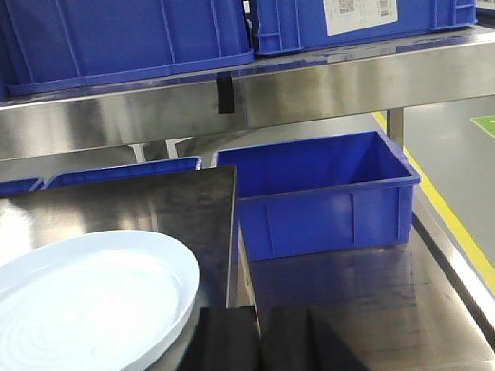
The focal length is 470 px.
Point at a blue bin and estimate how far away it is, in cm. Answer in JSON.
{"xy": [66, 43], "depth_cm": 63.6}
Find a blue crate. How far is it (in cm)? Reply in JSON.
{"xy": [330, 194], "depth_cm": 104.3}
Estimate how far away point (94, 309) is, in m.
0.35
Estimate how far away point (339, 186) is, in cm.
103.6
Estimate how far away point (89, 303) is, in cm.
35.9
